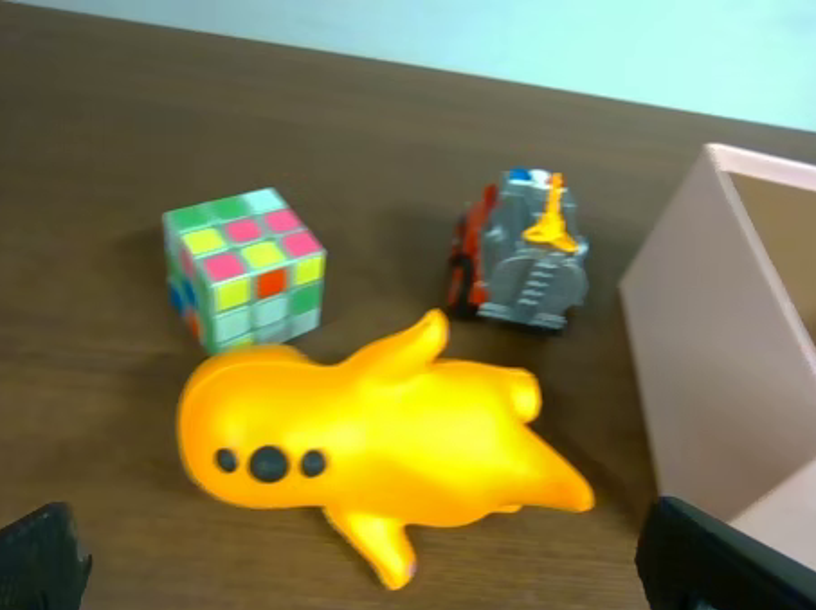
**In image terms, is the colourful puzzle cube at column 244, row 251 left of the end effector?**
Yes.

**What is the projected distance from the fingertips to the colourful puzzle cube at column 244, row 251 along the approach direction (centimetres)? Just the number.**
17.9

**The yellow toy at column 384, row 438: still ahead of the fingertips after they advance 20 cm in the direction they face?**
No.

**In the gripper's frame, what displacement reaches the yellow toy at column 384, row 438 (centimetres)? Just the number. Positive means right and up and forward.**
(0.6, -5.4, 9.7)

